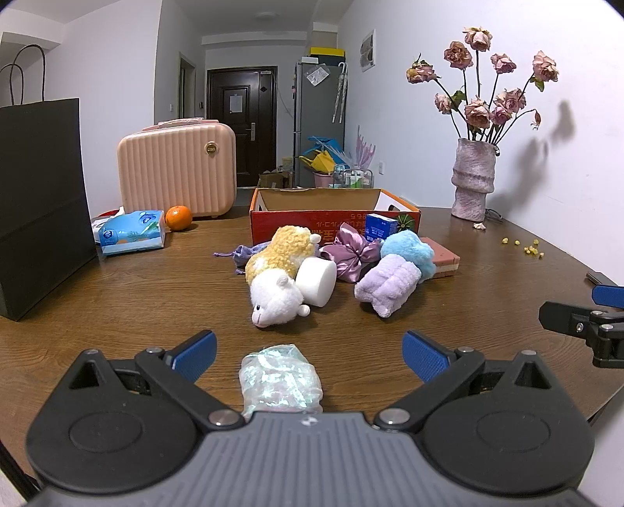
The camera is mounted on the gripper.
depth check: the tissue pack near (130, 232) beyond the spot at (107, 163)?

nope

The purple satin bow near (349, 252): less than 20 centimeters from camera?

nope

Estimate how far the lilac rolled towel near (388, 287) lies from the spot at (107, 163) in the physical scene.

The distance is about 3.184 meters.

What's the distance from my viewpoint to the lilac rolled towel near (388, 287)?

Around 0.329 meters.

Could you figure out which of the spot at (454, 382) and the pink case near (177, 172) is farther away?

The farther one is the pink case near (177, 172).

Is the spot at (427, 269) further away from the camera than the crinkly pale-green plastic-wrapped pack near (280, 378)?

yep

